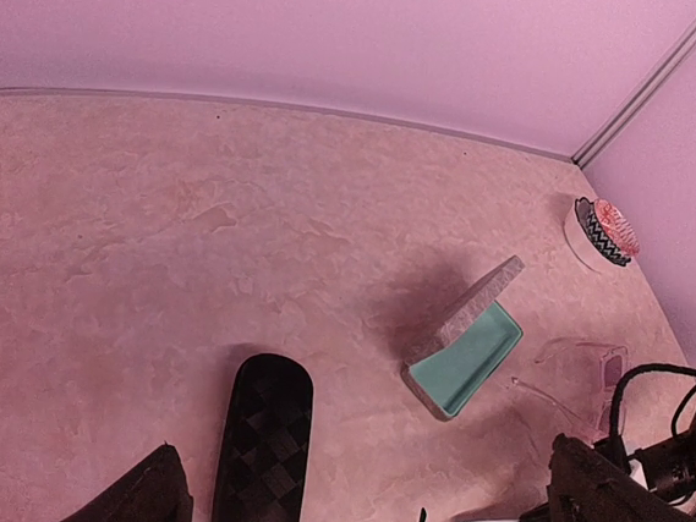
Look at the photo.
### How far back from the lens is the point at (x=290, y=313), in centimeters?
38.9

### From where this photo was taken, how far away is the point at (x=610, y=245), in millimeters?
590

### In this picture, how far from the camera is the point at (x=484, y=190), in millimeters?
631

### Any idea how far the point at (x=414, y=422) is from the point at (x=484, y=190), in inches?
15.5

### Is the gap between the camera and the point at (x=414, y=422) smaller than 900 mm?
Yes.

